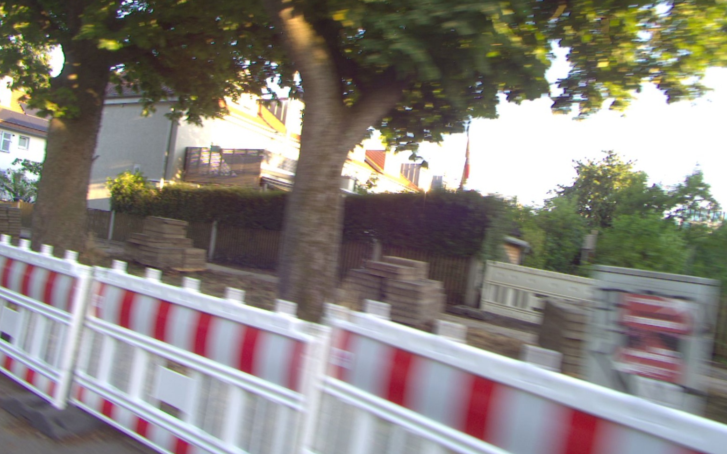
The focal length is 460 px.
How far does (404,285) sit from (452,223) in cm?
405

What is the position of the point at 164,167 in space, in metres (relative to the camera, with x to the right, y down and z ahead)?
(-7.87, -2.27, 18.61)

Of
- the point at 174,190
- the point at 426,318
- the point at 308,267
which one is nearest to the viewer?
the point at 308,267

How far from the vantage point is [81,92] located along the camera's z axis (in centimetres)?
856

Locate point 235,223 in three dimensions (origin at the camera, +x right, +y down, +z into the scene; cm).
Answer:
(-362, -10, 1319)

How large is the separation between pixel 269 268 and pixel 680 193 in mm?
15437

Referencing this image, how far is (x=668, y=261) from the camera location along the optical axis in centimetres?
908

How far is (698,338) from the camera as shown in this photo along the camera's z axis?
10.7 ft

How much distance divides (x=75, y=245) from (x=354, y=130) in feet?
19.7

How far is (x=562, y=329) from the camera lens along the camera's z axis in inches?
178

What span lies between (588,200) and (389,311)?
1250 inches

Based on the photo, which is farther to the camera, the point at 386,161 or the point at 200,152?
the point at 386,161

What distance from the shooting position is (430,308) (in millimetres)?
6069

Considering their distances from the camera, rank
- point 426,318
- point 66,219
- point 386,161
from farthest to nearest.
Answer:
1. point 386,161
2. point 66,219
3. point 426,318

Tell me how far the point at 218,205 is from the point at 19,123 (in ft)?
97.0

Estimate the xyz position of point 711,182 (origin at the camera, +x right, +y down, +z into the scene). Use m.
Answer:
(13.59, -1.66, 17.69)

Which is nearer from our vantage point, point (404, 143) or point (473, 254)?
point (404, 143)

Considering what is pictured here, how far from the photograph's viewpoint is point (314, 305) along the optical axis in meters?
5.17

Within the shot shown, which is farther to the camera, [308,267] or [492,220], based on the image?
[492,220]

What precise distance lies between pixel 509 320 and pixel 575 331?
4.68 m

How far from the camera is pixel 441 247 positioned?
9745mm

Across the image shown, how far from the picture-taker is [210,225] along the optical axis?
13.8 meters

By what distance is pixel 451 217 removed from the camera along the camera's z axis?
31.5ft
